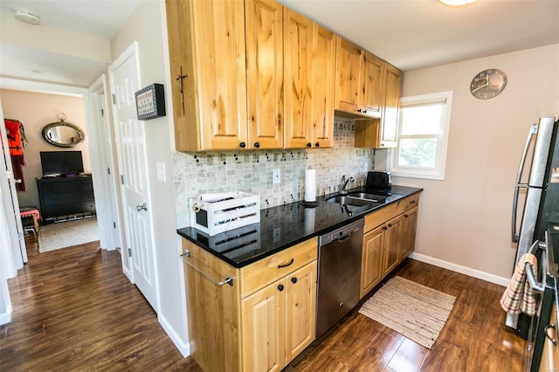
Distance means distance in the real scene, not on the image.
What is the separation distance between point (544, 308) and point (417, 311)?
1.19 meters

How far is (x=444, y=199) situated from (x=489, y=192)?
16.9 inches

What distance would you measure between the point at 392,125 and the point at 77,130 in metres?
5.92

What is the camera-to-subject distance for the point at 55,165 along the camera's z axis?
4.84m

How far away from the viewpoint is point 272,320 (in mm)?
1422

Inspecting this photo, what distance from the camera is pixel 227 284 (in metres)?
1.30

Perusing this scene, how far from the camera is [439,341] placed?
1.92 metres

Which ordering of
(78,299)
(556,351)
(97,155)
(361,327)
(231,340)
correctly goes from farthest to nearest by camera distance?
(97,155), (78,299), (361,327), (231,340), (556,351)

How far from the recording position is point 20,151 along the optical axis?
4.00 meters

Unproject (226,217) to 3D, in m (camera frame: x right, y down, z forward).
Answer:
(-0.33, 0.20, 1.56)

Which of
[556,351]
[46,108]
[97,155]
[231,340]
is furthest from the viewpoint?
[46,108]

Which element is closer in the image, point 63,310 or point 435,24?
point 435,24

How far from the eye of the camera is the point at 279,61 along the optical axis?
65.4 inches

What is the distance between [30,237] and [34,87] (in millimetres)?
2600

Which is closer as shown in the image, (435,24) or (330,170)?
(435,24)

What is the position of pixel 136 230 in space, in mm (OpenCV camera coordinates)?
(-1317, 407, 2305)

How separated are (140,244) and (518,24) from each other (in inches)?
140

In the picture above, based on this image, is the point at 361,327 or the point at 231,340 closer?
the point at 231,340

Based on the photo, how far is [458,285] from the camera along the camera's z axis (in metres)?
2.68

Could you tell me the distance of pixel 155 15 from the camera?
5.03 ft

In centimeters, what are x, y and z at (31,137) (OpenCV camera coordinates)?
(-466, -91, 471)

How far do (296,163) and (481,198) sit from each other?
2.09m

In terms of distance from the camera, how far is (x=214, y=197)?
1.73 meters
